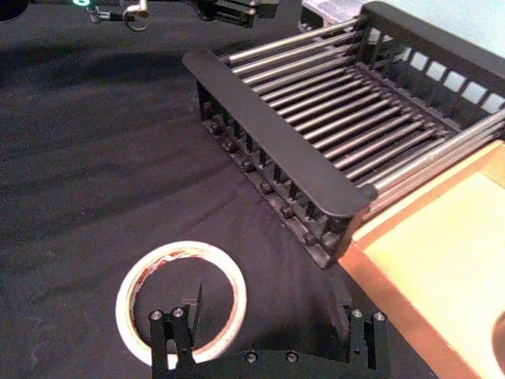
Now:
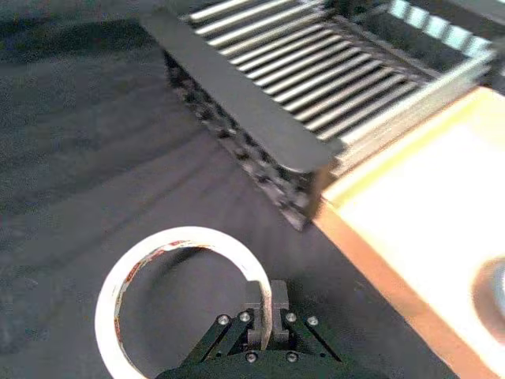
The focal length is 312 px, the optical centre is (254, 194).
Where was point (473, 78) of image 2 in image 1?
[491, 132]
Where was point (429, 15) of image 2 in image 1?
[447, 70]
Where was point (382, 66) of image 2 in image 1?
[401, 113]
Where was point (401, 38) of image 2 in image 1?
[419, 87]
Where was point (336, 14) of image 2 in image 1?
[357, 61]
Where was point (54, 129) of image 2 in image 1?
[88, 153]
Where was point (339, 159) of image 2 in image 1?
[371, 205]
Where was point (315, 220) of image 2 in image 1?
[340, 260]
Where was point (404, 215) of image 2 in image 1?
[424, 258]
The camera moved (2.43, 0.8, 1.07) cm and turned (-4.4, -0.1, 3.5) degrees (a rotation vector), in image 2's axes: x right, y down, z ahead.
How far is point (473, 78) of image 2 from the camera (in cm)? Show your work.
In image 1: (491, 132)
Lens distortion: small
Without the rotation = (491, 132) rotated by (4.4, 0.1, -3.5) degrees = (492, 92)
Disparity in x = 492 - 473 = 19 px
Pixels from centre = 492 - 254 = 238 px
Depth = (focal length × move right - pixels from centre × move ahead) / disparity = (312 × 2.43 - 238 × 1.07) / 19 = (758.16 - 254.66) / 19 = 503.5 / 19 = 26.5 cm
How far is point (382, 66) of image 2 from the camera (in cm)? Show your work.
In image 1: (401, 113)
Lens distortion: small
Without the rotation = (401, 113) rotated by (4.4, 0.1, -3.5) degrees = (399, 78)
Disparity in x = 399 - 382 = 17 px
Pixels from centre = 399 - 254 = 145 px
Depth = (focal length × move right - pixels from centre × move ahead) / disparity = (312 × 2.43 - 145 × 1.07) / 17 = (758.16 - 155.15) / 17 = 603.01 / 17 = 35.5 cm
